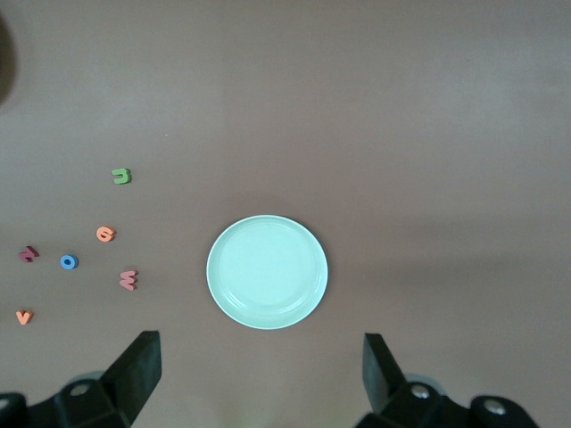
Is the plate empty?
Yes, it's empty.
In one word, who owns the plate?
Unknown
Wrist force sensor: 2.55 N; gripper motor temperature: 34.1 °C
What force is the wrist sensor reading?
The wrist force sensor reads 2.55 N.
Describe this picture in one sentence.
A pale turquoise plate and six small, colourful letter-like pieces lie on a plain grey-brown surface, with two dark gripper parts at the bottom edge.
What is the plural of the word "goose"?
The plural of "goose" is "geese".
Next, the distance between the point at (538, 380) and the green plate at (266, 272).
0.527 m.
